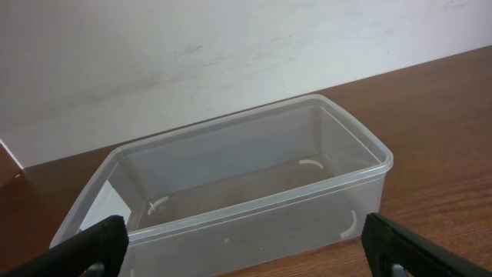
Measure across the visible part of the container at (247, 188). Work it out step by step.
True size ≈ 31.6 cm
Opposite edges: (52, 241), (388, 150)
Size in pixels = √((388 − 52)² + (241 − 150)²) = 348 px
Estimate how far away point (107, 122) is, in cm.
61.1
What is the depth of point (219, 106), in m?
0.62
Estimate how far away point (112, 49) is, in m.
0.53
